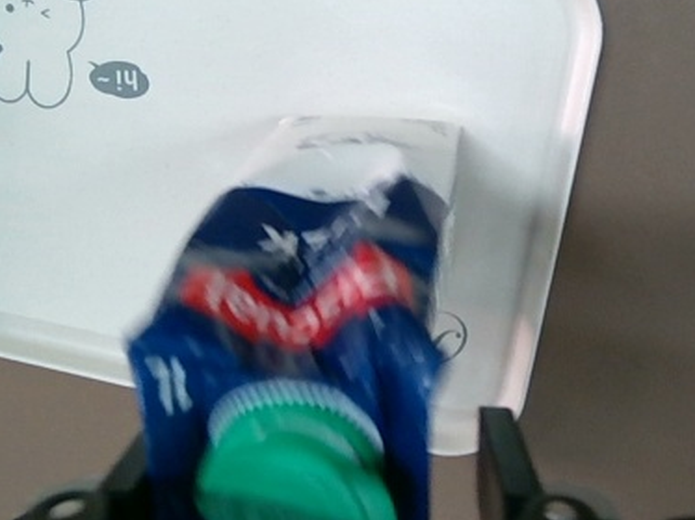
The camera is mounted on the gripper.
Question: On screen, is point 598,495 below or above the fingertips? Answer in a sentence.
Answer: In the photo, point 598,495 is below the fingertips.

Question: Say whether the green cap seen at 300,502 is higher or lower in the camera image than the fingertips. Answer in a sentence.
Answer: In the camera image, the green cap seen at 300,502 appears lower than the fingertips.

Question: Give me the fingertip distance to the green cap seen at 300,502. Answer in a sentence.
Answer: From the end effector fingertips to the green cap seen at 300,502 it is 0.059 metres.

